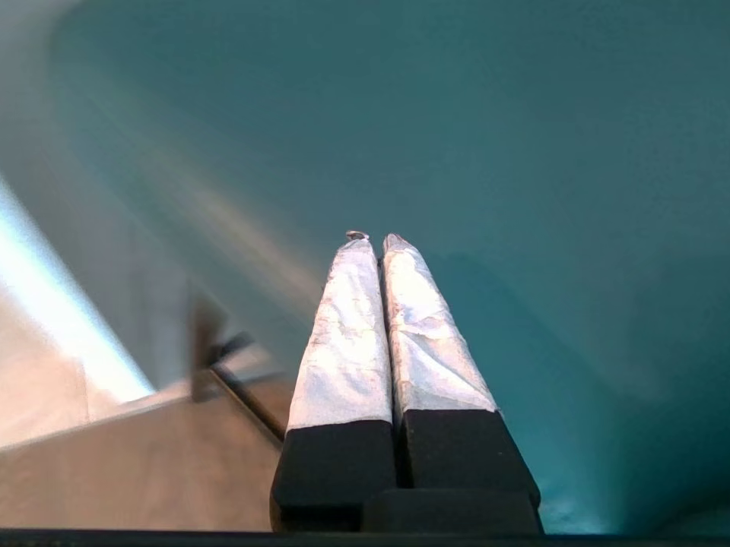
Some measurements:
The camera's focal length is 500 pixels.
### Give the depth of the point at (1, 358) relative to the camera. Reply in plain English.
Roughly 69.8 cm from the viewpoint.

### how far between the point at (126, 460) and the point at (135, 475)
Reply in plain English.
Looks like 2.5 cm.

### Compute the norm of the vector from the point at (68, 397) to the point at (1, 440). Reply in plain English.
Straight line: 9.7 cm.

